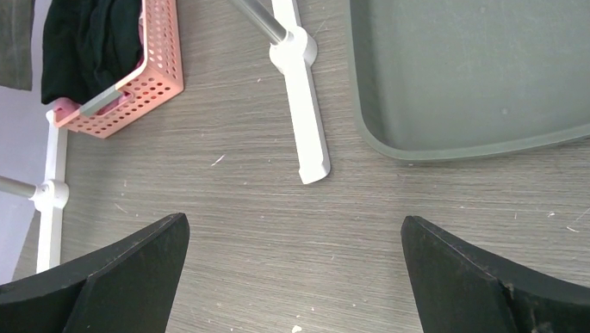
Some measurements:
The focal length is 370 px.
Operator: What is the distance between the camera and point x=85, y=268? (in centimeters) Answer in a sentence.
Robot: That's 8.8 cm.
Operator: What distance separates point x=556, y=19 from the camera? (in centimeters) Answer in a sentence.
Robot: It's roughly 34.7 cm from the lens.
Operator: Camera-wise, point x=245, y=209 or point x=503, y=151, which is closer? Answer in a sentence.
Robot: That would be point x=503, y=151.
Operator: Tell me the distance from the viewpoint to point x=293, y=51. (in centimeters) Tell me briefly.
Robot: Approximately 46.1 cm.
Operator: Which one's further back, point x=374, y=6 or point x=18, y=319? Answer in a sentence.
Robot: The farther one is point x=374, y=6.
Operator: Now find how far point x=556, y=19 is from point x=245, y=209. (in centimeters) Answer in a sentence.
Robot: I get 37.8 cm.
